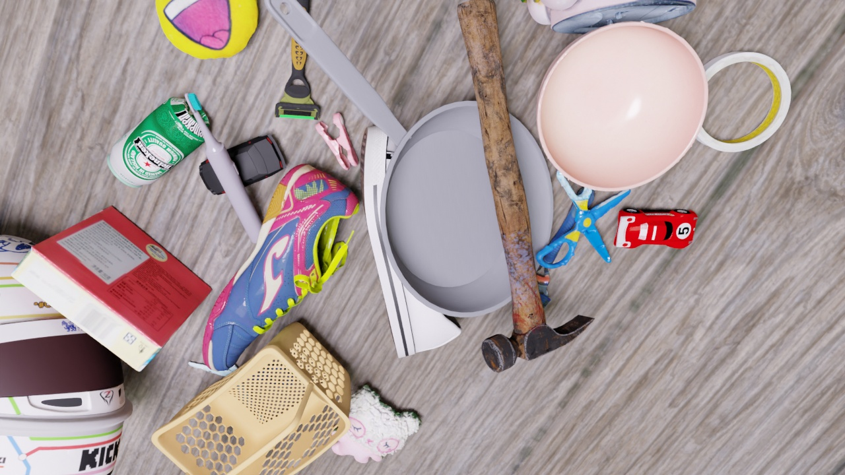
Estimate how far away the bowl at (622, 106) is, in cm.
55.8
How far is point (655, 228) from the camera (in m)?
0.610
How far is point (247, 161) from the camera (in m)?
0.603
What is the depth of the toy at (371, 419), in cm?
72.4
